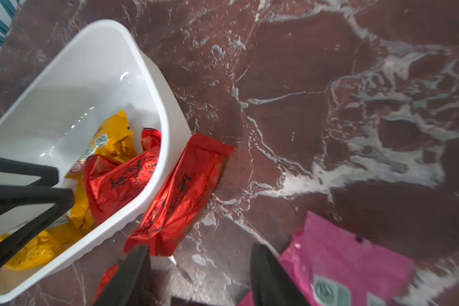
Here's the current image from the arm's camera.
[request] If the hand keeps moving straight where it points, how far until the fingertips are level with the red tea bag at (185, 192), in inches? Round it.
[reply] 3 inches or so.
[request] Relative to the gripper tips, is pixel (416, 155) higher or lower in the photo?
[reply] In the photo, pixel (416, 155) appears higher than the gripper tips.
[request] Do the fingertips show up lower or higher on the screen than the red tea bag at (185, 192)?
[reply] The fingertips are lower in the image.
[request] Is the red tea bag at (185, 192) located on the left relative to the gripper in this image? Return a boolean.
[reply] True
